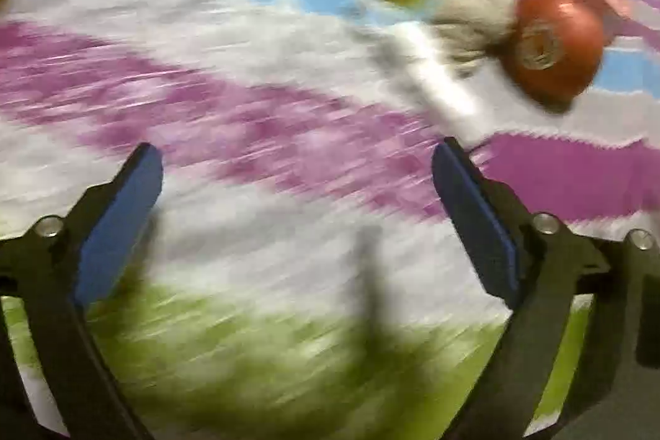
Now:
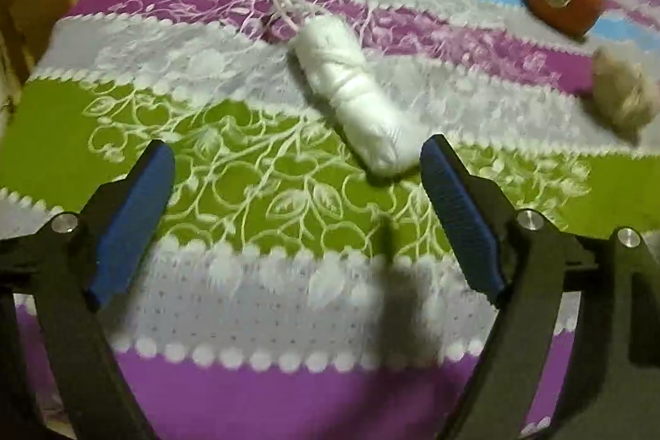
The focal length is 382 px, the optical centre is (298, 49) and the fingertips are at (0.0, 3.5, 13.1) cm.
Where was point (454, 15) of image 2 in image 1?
[361, 88]
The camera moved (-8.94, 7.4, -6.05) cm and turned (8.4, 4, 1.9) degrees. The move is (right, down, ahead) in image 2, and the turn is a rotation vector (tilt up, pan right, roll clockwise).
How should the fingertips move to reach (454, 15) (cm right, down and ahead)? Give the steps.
Match in image 1: (361, 88)
Lens distortion: small
With the camera's turn undone = (361, 88) rotated by (-8.4, -4, -1.9) degrees = (337, 144)
Shift in y = 144 − 15 = 129 px
Pixels from centre = 144 − 49 = 95 px
Depth = (focal length × move down − pixels from centre × move ahead) ÷ shift = (382 × 7.4 − 95 × (-6.05)) ÷ 129 = (2826.8 − (-574.75)) ÷ 129 = 3401.55 ÷ 129 = 26.4 cm
Right of the camera ≈ 11.5 cm
Down from the camera ≈ -2.5 cm
Offset = (right, down, depth) − fingertips = (11.5, -2.5, 26.4) − (0.0, 3.5, 13.1) = (11.5, -6.0, 13.3) cm
If I closed now, would that point be between the fingertips? no
